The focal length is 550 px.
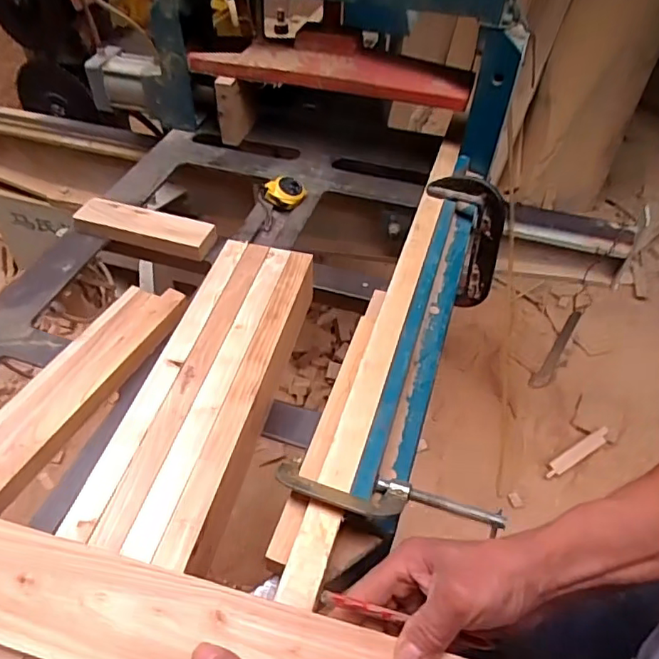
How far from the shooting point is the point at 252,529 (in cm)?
132.7

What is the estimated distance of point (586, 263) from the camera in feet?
3.470

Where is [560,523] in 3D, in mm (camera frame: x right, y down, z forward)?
(158, 134, 381)

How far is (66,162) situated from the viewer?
1.286 metres

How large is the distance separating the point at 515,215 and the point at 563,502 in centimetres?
75.7

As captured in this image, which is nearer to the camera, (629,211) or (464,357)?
(464,357)

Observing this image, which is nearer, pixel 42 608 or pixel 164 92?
pixel 42 608

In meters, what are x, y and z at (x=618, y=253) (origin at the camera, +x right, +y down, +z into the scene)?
(0.522, -0.137, 1.030)

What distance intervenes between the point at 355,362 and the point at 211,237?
322 millimetres

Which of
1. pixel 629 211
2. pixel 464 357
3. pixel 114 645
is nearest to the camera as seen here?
pixel 114 645

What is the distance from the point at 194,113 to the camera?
104.3 centimetres

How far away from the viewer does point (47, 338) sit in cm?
68.8

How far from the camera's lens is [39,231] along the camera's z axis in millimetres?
1451

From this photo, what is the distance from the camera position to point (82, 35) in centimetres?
117.5

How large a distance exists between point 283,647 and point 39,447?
0.353m

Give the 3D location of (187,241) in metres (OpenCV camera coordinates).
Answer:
(-0.206, -0.127, 0.788)

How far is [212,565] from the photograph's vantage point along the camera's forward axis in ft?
4.150

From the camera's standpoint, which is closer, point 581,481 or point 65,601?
point 65,601

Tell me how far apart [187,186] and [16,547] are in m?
0.956

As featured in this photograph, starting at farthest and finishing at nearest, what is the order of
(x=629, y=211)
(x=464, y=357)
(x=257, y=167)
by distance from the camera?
(x=629, y=211) → (x=464, y=357) → (x=257, y=167)

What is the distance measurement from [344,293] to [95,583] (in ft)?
1.644

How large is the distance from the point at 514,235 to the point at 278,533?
2.514ft

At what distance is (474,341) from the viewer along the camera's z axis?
66.05 inches
